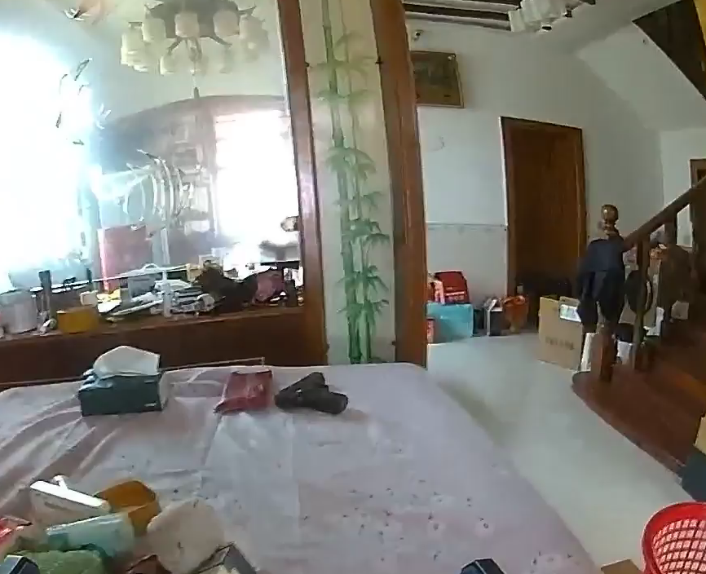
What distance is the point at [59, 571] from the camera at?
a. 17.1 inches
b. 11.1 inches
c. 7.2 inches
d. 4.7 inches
b
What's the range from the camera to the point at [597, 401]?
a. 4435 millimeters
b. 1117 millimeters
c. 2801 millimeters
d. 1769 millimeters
c
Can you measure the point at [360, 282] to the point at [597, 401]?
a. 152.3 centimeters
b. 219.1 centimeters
b
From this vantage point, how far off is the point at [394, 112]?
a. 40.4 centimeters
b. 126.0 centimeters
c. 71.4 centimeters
b
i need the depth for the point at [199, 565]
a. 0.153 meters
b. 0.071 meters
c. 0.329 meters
c
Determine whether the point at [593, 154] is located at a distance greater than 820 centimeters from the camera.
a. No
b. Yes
a
